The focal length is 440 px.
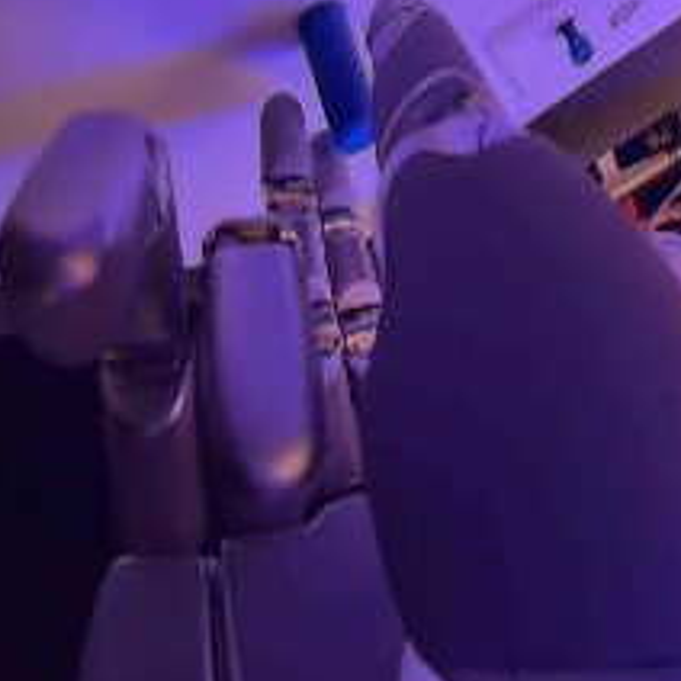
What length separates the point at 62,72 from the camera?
0.351 feet

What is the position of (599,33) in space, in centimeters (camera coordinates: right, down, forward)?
(15.6, -14.9, 20.5)

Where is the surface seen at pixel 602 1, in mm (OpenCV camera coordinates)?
(138, -145, 173)

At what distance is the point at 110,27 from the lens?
0.333ft

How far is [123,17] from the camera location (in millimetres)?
101

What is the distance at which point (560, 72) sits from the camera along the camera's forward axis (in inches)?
9.59

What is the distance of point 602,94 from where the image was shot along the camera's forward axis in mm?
320

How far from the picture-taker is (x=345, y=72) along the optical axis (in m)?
0.12

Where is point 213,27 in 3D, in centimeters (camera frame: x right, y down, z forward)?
(-4.2, -7.4, 11.8)

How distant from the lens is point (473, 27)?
166mm

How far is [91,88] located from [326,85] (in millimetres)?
75

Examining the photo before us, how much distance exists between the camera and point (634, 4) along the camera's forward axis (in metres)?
0.18

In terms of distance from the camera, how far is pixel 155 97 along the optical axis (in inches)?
5.28
